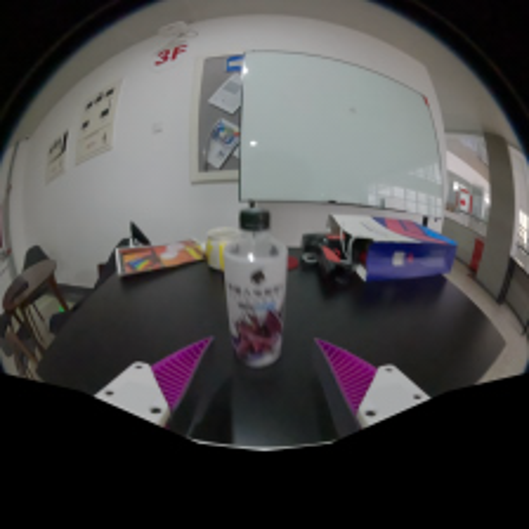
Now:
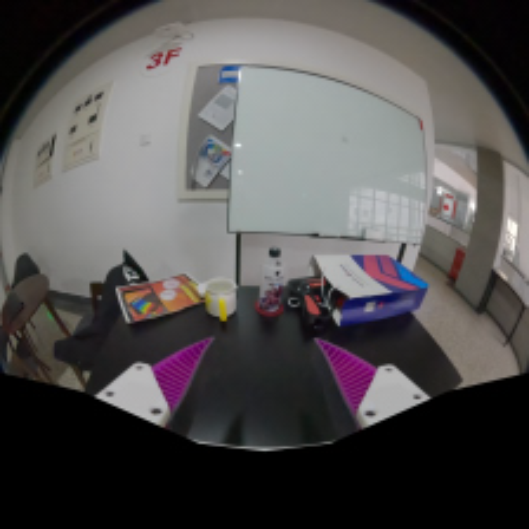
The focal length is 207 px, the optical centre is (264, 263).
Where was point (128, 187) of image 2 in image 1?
[141, 174]
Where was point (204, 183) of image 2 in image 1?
[216, 164]
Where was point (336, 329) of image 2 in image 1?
[362, 285]
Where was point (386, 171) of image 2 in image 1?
[398, 141]
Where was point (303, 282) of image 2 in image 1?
[320, 236]
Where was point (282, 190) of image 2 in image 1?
[294, 157]
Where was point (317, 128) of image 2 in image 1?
[324, 100]
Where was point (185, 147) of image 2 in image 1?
[196, 131]
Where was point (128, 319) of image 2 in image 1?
[121, 272]
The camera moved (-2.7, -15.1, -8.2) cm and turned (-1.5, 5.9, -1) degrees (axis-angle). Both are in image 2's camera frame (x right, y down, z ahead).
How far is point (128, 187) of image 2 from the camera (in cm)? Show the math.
Match in image 1: (141, 174)
Lens distortion: too large to triangulate
Depth ≈ 114.4 cm
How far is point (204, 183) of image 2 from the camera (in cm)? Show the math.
Match in image 1: (216, 164)
Lens distortion: too large to triangulate
Depth ≈ 120.5 cm
